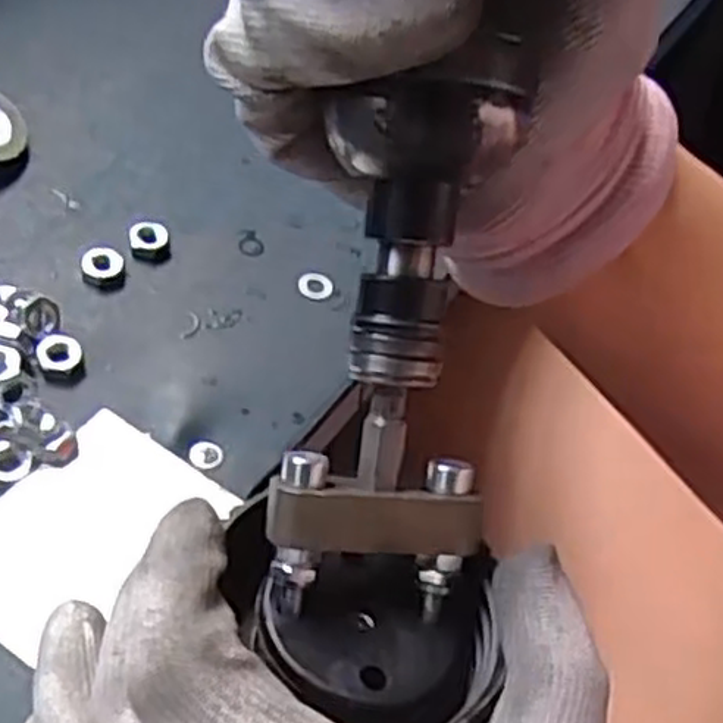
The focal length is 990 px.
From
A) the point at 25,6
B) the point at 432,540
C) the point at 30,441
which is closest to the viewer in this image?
the point at 432,540

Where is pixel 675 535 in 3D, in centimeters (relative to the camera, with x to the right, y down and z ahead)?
(12.4, 7.1, 41.1)

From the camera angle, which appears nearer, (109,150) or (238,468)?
(238,468)

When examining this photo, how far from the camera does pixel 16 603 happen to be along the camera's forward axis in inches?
9.63

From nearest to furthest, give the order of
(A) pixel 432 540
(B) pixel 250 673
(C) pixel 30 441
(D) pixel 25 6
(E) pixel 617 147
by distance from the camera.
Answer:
(B) pixel 250 673, (A) pixel 432 540, (E) pixel 617 147, (C) pixel 30 441, (D) pixel 25 6

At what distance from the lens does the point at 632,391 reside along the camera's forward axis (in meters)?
0.284

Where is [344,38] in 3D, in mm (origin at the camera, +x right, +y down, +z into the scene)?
(-3, -53, 168)

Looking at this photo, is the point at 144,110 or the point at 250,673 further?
the point at 144,110

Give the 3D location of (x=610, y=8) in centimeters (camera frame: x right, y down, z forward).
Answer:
(4.6, -6.7, 20.3)

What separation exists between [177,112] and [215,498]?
182 millimetres

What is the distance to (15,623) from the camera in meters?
0.241

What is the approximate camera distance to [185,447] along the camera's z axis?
0.961 ft

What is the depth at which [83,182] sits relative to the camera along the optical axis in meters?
0.358

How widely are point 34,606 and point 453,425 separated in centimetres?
20.8

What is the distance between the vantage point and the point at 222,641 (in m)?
0.177

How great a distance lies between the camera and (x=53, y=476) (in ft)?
0.895

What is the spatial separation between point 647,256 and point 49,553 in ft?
0.557

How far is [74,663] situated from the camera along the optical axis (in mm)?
209

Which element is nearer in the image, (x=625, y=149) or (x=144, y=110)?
(x=625, y=149)

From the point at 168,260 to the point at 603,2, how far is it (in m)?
0.181

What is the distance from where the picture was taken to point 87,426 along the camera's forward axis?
285 millimetres

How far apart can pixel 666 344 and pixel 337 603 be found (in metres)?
0.112

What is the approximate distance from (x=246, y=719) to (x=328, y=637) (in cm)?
3.7
